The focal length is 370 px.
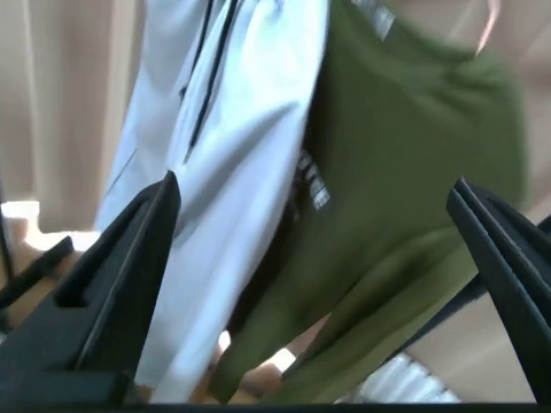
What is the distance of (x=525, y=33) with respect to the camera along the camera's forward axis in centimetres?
36.8

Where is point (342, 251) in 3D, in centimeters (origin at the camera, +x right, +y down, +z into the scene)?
(6.7, 4.6, 36.8)

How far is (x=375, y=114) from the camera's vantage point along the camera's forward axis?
31.9 centimetres

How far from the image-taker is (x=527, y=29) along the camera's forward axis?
365 mm

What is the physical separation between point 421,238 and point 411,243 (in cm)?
1.1

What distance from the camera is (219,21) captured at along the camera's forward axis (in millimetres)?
295

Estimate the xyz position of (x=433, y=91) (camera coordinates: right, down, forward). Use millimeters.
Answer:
(119, -87, 273)

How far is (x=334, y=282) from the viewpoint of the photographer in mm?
383

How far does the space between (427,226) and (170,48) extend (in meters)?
0.34

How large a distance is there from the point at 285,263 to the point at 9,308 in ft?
2.53

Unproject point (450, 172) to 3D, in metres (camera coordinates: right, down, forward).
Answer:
(0.130, -0.025, 0.268)

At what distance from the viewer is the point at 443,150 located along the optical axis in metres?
0.27

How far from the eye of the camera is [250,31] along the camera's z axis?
0.27m

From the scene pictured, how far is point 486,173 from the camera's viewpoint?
248mm

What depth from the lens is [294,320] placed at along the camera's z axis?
44.1 centimetres

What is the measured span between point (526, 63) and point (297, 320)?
384 millimetres
